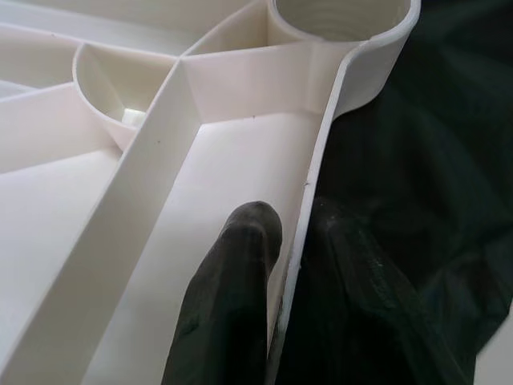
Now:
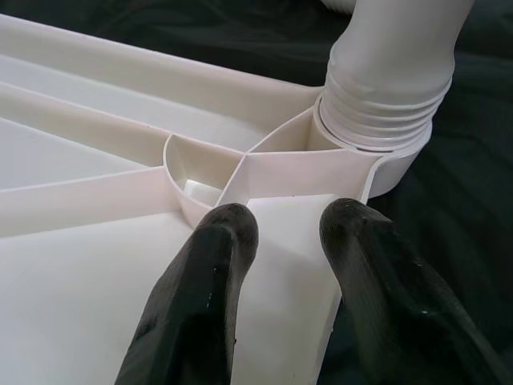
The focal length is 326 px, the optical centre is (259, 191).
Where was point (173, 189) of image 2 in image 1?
[106, 122]
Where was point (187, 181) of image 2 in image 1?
[127, 113]
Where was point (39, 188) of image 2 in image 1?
out of view
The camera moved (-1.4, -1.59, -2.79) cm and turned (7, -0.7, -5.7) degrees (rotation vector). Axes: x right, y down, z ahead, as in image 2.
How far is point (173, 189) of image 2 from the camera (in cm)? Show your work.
In image 1: (106, 122)
Lens distortion: small
With the camera's turn undone = (106, 122) rotated by (-7, 0.7, 5.7) degrees = (119, 149)
Parallax in x = 119 - 173 = -54 px
Pixels from centre = 119 - 259 = -140 px
Depth = (focal length × move right - pixels from centre × move ahead) / parallax = (326 × (-1.4) - (-140) × (-2.79)) / (-54) = (-456.4 - 390.6) / (-54) = -847 / (-54) = 15.7 cm
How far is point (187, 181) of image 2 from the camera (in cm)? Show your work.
In image 1: (127, 113)
Lens distortion: small
With the camera's turn undone = (127, 113) rotated by (-7, 0.7, 5.7) degrees = (141, 142)
Parallax in x = 141 - 187 = -46 px
Pixels from centre = 141 - 259 = -118 px
Depth = (focal length × move right - pixels from centre × move ahead) / parallax = (326 × (-1.4) - (-118) × (-2.79)) / (-46) = (-456.4 - 329.22) / (-46) = -785.62 / (-46) = 17.1 cm
